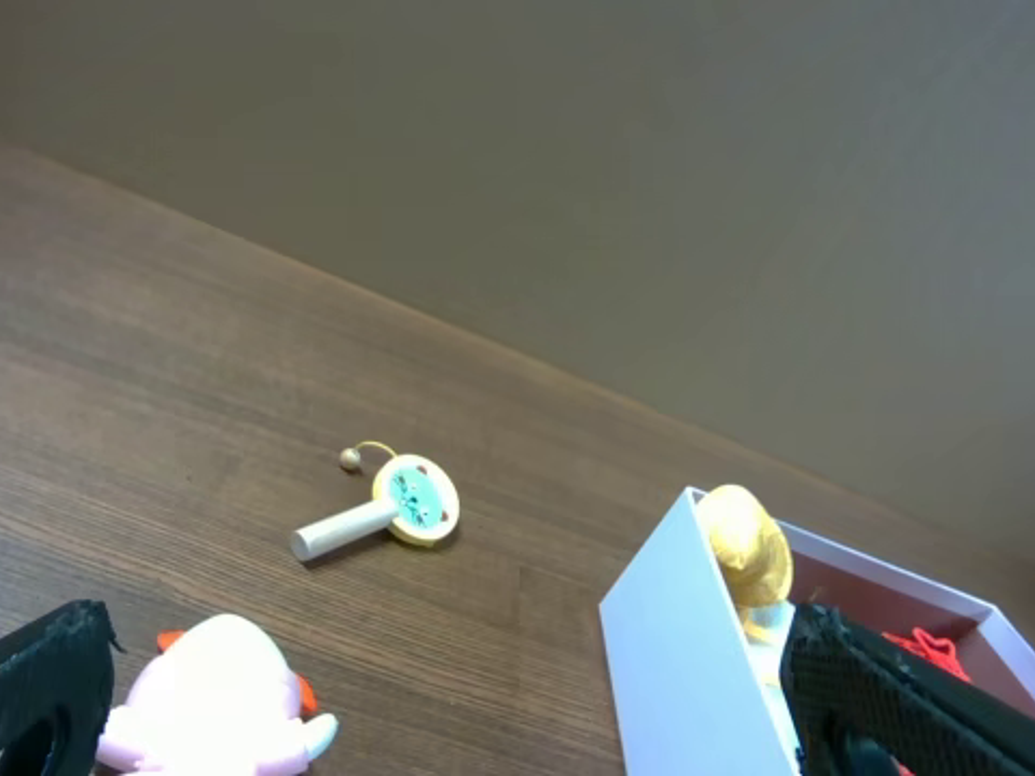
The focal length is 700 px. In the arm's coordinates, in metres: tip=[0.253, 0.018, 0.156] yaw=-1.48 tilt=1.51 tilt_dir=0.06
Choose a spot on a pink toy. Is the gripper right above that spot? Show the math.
Pink toy: at (203, 723)
Spot straight below the gripper: below the image
Offset right in the image ≈ -0.024 m
Offset up in the image ≈ 0.064 m
Image right, in the arm's axes = (cos(yaw), sin(yaw)) = (cos(-1.48), sin(-1.48)) = (0.091, -0.996)
Image up, in the arm's axes = (-sin(yaw), cos(yaw)) = (0.996, 0.091)
Move = offset right * image right + offset up * image up = -0.024 * (0.091, -0.996) + 0.064 * (0.996, 0.091) = (0.062, 0.030) m
Goal = tip + move = (0.253, 0.018) + (0.062, 0.030) = (0.315, 0.048) m
Distance to move = sqrt(0.062^2 + 0.030^2) = 0.069 m
Lined up (within 0.02 m)? 0.069 >= 0.02, so no
